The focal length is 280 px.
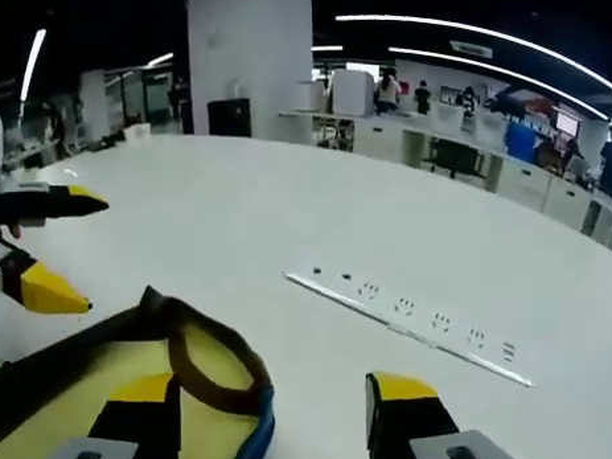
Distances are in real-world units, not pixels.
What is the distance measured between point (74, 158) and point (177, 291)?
1443 mm

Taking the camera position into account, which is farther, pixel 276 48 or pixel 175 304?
pixel 276 48

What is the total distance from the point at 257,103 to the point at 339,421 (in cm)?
280.6

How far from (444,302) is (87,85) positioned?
730.5 cm

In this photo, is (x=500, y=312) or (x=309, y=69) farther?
(x=309, y=69)

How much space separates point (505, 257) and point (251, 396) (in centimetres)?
41.3

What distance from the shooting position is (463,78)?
5.376 meters

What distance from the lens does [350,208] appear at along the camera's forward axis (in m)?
0.475

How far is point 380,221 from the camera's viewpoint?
1.429ft

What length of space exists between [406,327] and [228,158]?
686 mm

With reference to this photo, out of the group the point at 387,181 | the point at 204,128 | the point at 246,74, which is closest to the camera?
the point at 387,181

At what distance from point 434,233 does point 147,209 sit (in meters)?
0.496

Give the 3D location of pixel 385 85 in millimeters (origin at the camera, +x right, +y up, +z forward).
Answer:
(1333, 2349, 4010)

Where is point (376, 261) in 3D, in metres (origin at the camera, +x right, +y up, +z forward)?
(0.087, -0.038, 0.337)

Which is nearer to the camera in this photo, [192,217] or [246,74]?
[192,217]

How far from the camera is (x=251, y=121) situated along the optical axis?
2594 millimetres

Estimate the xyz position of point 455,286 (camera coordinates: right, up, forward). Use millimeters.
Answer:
(182, -63, 299)

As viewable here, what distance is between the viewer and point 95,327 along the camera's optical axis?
180mm

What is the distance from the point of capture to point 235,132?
2.493 m

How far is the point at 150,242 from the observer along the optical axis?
1.166 feet

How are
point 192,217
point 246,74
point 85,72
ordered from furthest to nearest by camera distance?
point 85,72 > point 246,74 > point 192,217

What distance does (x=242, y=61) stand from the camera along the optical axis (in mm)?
2392

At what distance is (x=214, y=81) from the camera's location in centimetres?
262.0
